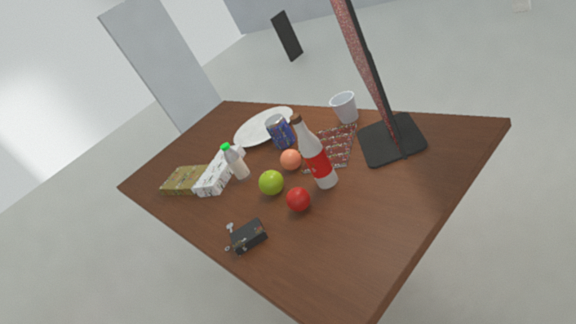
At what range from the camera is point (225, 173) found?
134.4 cm

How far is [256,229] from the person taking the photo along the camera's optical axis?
1.019 m

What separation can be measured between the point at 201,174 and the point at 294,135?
374 mm

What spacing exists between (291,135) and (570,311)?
100.9cm

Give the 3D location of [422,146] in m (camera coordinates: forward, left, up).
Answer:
(1.011, -0.356, 0.041)

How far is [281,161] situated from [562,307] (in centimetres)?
96.2

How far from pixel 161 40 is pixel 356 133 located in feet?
6.105

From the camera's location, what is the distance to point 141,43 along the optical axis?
248.1 cm

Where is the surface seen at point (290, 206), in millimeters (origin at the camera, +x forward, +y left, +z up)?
(1016, -8, -117)

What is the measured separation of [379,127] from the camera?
3.836 feet

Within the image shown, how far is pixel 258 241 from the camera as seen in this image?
3.309ft

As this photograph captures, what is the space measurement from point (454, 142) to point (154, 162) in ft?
4.438

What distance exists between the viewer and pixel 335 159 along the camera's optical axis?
1.141 meters

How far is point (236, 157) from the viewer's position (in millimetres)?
1250

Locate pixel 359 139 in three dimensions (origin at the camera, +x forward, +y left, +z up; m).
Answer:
(1.167, -0.219, 0.068)

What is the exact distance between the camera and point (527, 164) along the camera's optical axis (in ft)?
5.374

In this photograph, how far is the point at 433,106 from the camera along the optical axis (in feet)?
7.485

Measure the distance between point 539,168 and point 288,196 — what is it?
1.197 meters
